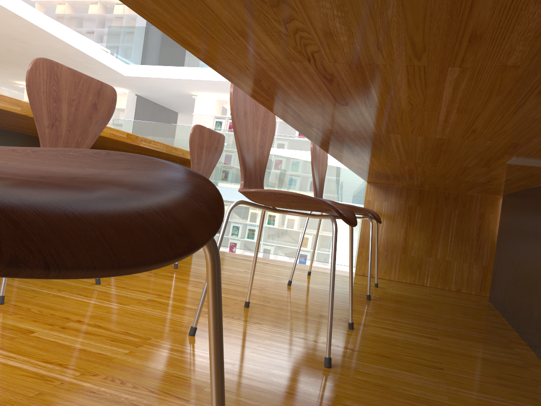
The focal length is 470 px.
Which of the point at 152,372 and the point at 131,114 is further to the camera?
the point at 131,114

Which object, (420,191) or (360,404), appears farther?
(420,191)

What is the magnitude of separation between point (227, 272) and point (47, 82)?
1240 mm

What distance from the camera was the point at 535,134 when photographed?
0.85m

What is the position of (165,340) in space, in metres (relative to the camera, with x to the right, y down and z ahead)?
(-0.26, 0.34, 1.16)

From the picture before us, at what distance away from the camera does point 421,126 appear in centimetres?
91

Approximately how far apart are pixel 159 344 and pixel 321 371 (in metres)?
0.39

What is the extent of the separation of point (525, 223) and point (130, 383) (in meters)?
1.63

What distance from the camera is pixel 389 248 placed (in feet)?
9.07

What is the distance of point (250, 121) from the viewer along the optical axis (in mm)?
1396

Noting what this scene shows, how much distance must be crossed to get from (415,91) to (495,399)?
767 mm

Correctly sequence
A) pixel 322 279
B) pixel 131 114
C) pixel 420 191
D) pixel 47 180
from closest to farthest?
pixel 47 180, pixel 322 279, pixel 420 191, pixel 131 114

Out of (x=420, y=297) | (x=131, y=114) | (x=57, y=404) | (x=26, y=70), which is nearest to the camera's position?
(x=57, y=404)

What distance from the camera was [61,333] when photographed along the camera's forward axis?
1.10m

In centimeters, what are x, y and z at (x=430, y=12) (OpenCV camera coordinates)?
(14, -17, 41)

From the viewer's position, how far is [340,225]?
290 cm

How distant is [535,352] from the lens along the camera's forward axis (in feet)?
4.90

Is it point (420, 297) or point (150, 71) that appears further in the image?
point (150, 71)

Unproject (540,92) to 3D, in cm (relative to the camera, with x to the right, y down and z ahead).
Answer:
(34, -14, 60)

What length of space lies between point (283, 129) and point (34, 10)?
599cm

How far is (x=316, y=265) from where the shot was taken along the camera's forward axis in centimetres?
902

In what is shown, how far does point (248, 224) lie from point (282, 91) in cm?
229

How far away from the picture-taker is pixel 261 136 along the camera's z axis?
4.87 ft
